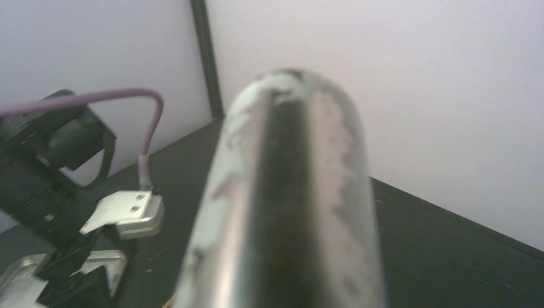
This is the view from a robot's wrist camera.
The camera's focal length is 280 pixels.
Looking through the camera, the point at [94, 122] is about 28.5 centimetres away.
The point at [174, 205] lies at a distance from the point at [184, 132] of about 32.7 centimetres.
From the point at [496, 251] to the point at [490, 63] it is 27.9 centimetres.
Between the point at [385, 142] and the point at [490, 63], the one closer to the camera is the point at [490, 63].
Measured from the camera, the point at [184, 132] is 81.3 centimetres away.
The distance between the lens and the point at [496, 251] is 41.8 centimetres.
